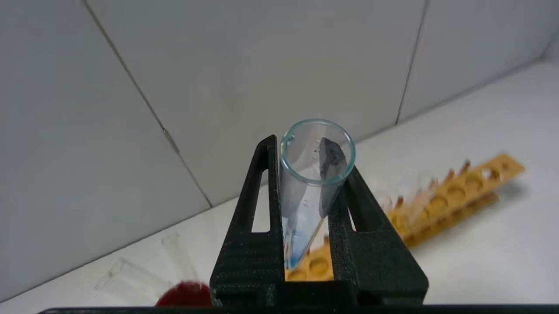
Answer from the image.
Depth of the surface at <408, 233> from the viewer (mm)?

~351 mm

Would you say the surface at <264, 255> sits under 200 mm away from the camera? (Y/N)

Y

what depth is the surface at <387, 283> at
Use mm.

~66 mm

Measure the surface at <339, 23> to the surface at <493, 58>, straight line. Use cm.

~40.1 cm

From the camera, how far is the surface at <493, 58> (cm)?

~54.5 cm

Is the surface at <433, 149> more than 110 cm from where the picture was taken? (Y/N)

N

